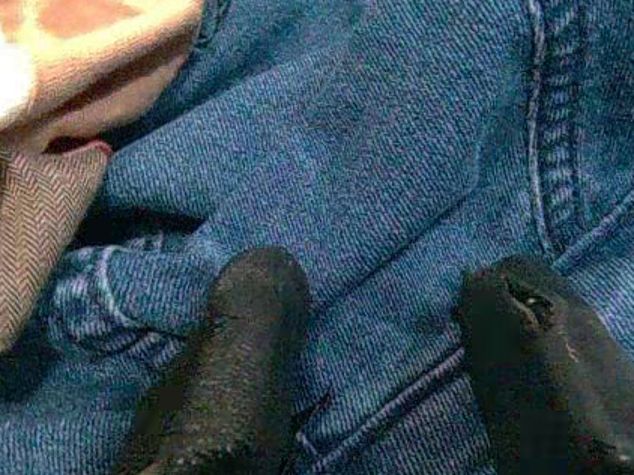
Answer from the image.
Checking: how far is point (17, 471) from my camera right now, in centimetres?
Looks like 9 centimetres.
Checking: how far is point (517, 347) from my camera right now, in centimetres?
Looks like 7 centimetres.
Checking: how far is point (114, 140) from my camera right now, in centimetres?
Looks like 13 centimetres.
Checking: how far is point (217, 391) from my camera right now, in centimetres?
Looks like 6 centimetres.
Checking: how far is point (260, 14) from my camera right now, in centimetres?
Looks like 14 centimetres.
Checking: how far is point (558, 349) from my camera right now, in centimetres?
Looks like 7 centimetres.
